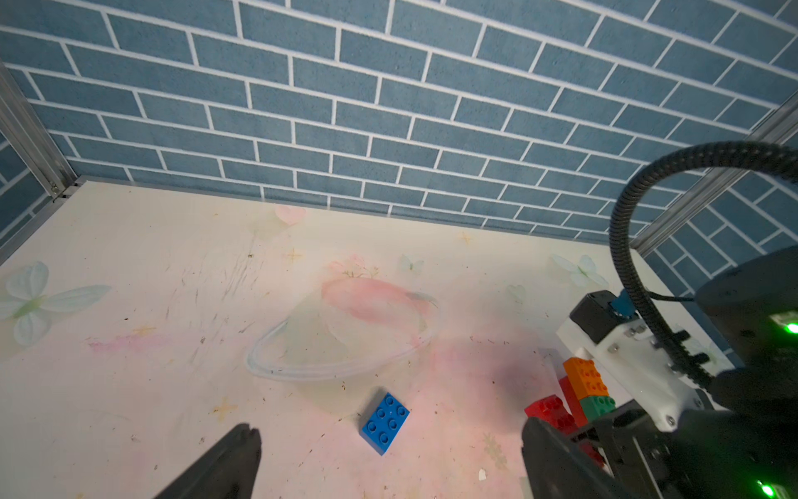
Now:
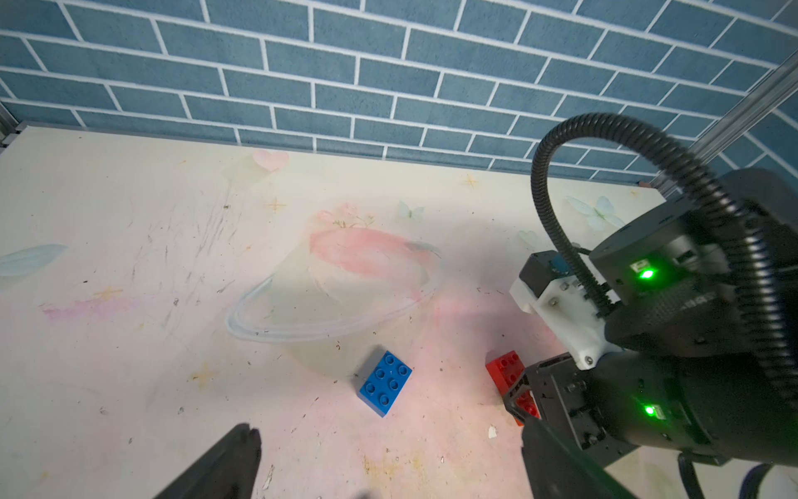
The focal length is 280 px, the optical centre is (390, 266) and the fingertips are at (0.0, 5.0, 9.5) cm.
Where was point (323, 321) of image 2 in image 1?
[331, 362]
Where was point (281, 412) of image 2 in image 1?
[290, 446]
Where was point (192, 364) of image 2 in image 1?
[213, 397]
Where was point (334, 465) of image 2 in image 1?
[336, 497]
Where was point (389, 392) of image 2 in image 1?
[388, 431]
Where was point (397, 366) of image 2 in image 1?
[397, 408]
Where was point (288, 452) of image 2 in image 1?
[295, 485]
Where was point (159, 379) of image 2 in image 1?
[184, 410]
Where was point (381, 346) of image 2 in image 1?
[383, 388]
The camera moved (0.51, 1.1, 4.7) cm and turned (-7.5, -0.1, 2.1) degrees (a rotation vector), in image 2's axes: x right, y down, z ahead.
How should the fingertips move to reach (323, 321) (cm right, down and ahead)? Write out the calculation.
Match in image 1: (331, 362)
Lens distortion: small
Without the rotation = (331, 362) rotated by (7.5, 0.1, -2.1) degrees = (336, 325)
Disparity in x = 336 - 323 = 13 px
Pixels from centre = 336 - 390 = -54 px
Depth = (focal length · move right - pixels from centre · move ahead) / disparity = (280 · 0.51 - (-54) · 4.7) / 13 = (142.8 - (-253.8)) / 13 = 396.6 / 13 = 30.5 cm
Right of the camera ≈ -7.2 cm
Down from the camera ≈ 5.6 cm
From the fingertips = (right, down, depth) - fingertips = (-7.2, 5.6, 30.5) - (0.0, 5.0, 9.5) = (-7.2, 0.6, 21.0) cm
Is that point where the fingertips would close? no
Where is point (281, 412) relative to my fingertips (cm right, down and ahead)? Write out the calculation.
Match in image 1: (290, 446)
Lens distortion: small
Without the rotation = (290, 446) rotated by (7.5, 0.1, -2.1) degrees = (303, 401)
Disparity in x = 303 - 281 = 22 px
Pixels from centre = 303 - 390 = -87 px
Depth = (focal length · move right - pixels from centre · move ahead) / disparity = (280 · 0.51 - (-87) · 4.7) / 22 = (142.8 - (-408.9)) / 22 = 551.7 / 22 = 25.1 cm
Right of the camera ≈ -9.7 cm
Down from the camera ≈ 12.1 cm
From the fingertips = (right, down, depth) - fingertips = (-9.7, 12.1, 25.1) - (0.0, 5.0, 9.5) = (-9.7, 7.1, 15.6) cm
Is that point where the fingertips would close? no
